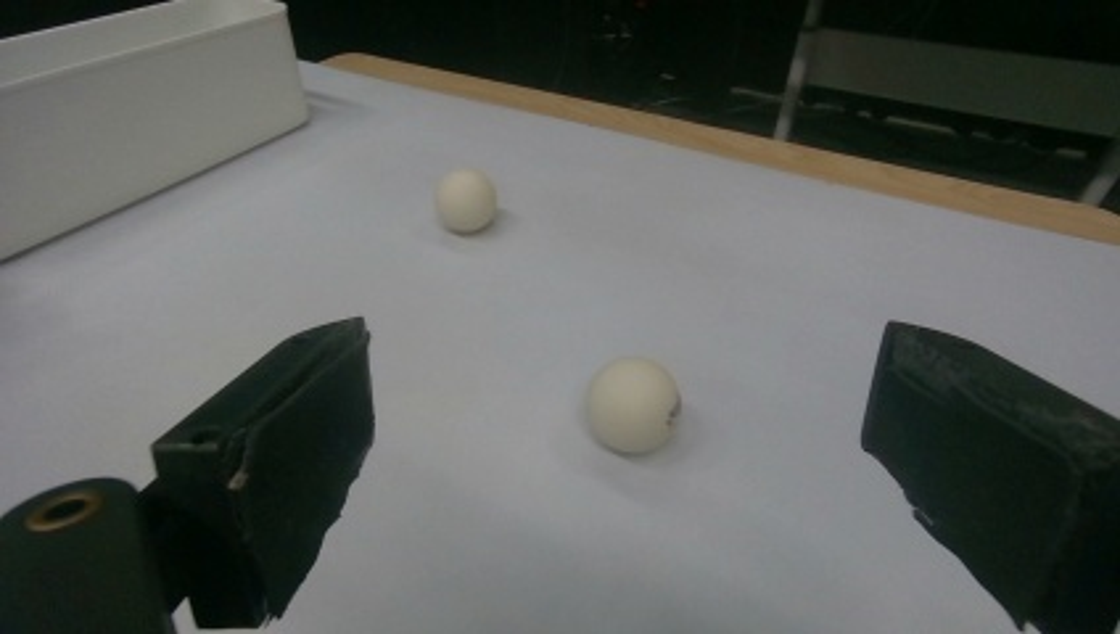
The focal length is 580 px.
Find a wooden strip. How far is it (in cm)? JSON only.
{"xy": [1071, 217], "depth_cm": 42.4}
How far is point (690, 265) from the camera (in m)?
0.350
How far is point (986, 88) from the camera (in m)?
1.521
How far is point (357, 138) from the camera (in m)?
0.488
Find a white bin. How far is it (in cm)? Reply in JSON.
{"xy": [146, 91], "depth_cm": 38.4}
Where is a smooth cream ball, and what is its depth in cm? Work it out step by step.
Pixel: (632, 392)
Edges: (633, 357), (633, 453)
Span in pixels = 453 - 357 = 96 px
Real span ~ 3.8 cm
Depth = focal length * real span / span in pixels = 580 * 3.8 / 96 = 23.0 cm
